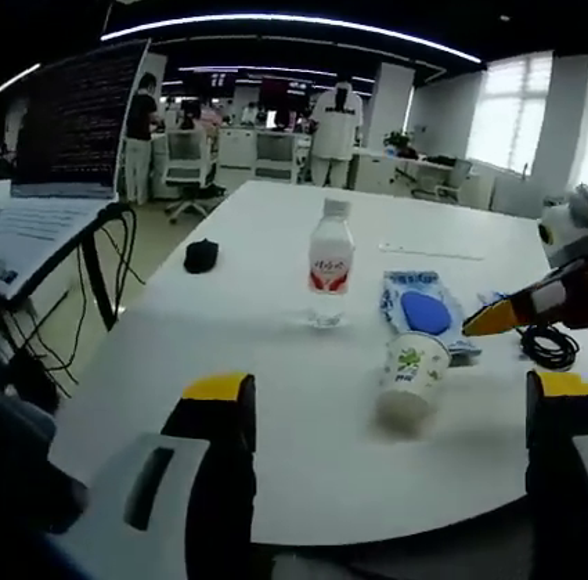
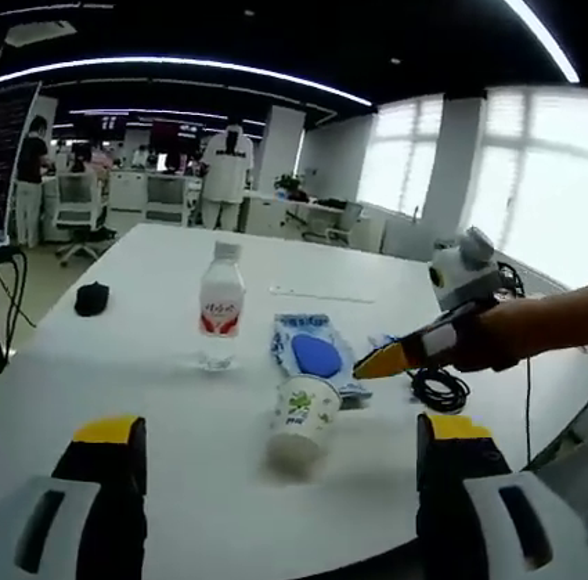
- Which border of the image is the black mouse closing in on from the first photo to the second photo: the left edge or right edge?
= left edge
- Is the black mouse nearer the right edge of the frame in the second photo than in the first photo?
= no
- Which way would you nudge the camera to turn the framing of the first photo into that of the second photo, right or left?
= right
